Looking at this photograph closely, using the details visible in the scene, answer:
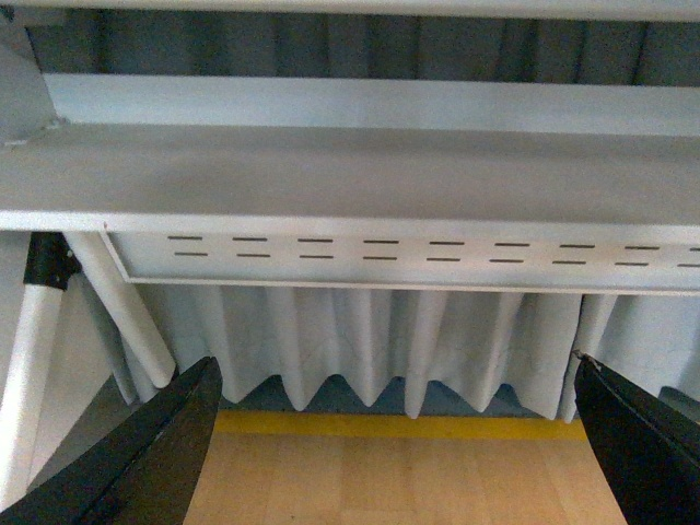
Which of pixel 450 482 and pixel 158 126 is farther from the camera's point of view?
pixel 450 482

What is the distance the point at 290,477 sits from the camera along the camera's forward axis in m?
0.72

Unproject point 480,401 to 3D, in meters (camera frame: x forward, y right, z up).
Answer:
(0.761, 0.229, -0.233)

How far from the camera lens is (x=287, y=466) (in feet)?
2.41

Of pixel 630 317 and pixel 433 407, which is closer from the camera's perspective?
pixel 630 317

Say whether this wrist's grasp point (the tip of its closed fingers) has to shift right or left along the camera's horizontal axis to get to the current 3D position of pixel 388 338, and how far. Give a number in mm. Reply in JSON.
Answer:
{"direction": "right", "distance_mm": 61}

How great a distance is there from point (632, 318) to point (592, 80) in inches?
15.12

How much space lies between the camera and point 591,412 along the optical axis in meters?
0.09

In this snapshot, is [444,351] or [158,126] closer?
[158,126]

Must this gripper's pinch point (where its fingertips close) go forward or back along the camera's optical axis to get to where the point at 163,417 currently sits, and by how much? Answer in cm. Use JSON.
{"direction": "back", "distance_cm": 2.6}

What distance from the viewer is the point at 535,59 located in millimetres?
548

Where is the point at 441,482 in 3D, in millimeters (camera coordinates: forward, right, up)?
(716, 151, -353)

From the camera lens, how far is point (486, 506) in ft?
2.25

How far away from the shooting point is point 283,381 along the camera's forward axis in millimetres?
777

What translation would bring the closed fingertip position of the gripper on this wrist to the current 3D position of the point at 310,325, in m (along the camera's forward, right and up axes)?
(0.655, -0.077, -0.076)

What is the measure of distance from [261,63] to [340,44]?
0.10m

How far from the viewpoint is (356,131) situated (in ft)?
1.81

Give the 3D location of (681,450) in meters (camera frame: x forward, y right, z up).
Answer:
(0.069, 0.053, -0.029)

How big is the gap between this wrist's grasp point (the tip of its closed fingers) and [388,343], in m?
0.69

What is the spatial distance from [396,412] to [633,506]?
0.76 metres

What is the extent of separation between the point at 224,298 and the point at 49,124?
1.107 feet

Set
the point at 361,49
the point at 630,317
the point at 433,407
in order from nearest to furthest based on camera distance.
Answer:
the point at 361,49 < the point at 630,317 < the point at 433,407

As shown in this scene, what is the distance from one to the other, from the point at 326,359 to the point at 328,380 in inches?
1.83

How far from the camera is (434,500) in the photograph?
697 mm

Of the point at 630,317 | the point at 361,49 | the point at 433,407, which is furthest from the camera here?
the point at 433,407

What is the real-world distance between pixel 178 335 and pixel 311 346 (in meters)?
0.24

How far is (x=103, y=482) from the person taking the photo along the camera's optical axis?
0.205 feet
